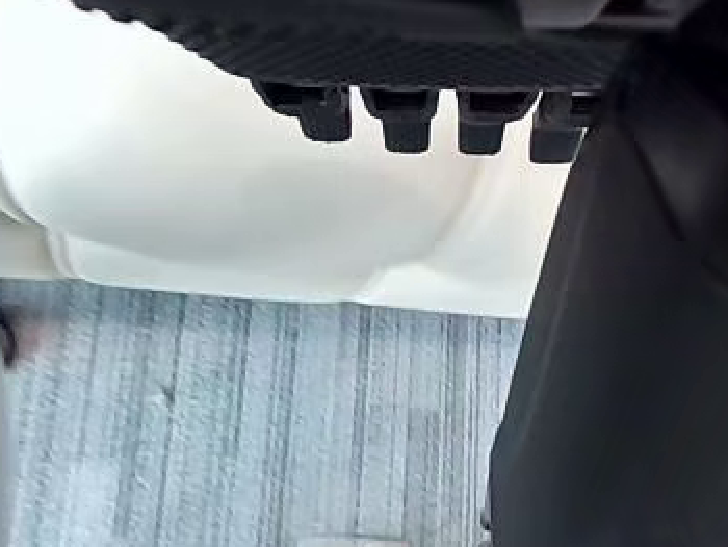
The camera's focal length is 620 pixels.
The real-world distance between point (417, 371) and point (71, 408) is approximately 333 millimeters.
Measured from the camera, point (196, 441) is 653 millimeters away.
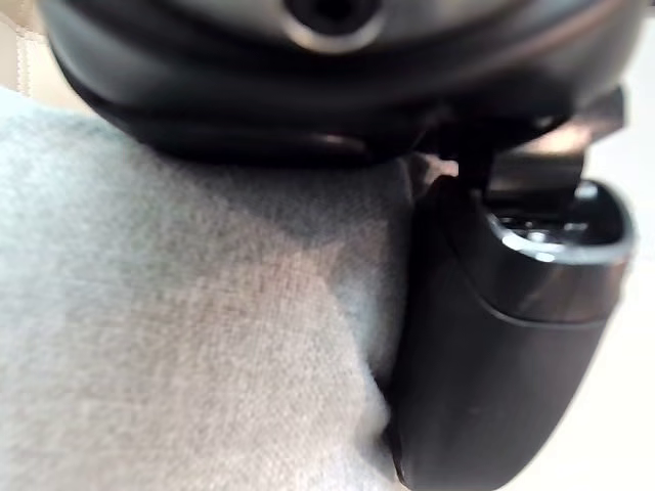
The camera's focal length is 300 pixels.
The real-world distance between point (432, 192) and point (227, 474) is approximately 70 millimeters.
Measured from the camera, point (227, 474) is 61 millimeters away.
